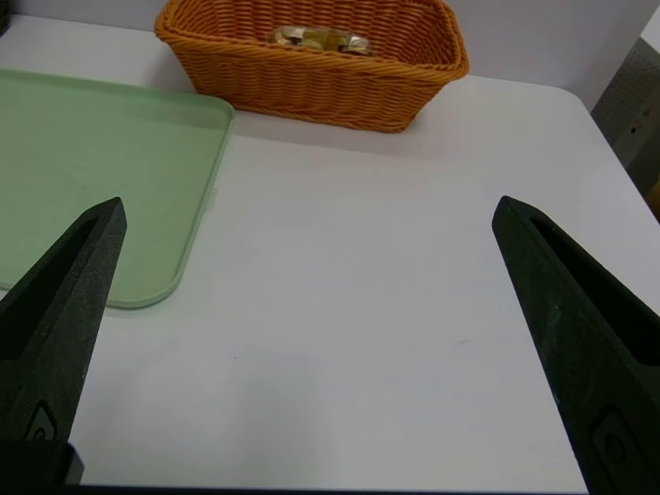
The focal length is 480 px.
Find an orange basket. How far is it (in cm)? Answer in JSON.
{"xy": [356, 91], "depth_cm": 45.4}
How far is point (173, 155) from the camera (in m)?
0.443
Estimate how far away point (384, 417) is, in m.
0.285
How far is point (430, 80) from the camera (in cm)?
42.1
